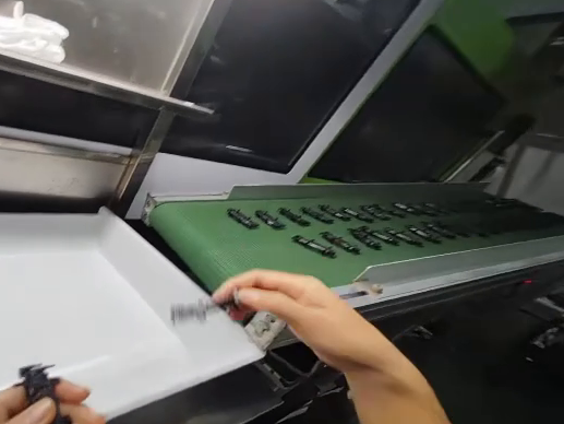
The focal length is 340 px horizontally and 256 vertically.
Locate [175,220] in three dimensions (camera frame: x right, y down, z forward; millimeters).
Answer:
(-176, 18, 578)

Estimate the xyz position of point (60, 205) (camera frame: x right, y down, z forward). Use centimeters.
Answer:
(-44.1, -2.2, 61.4)

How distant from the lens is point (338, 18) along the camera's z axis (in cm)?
111.3

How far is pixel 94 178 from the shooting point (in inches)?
25.54

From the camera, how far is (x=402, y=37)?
3.568ft

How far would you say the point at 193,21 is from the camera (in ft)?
1.94

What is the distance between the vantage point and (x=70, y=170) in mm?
602

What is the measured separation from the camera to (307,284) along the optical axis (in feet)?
0.97

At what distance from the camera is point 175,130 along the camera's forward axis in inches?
45.81

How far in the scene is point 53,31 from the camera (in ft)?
1.21

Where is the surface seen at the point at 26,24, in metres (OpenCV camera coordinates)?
(-0.296, -0.309, 0.353)

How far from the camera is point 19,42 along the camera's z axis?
36.3 cm
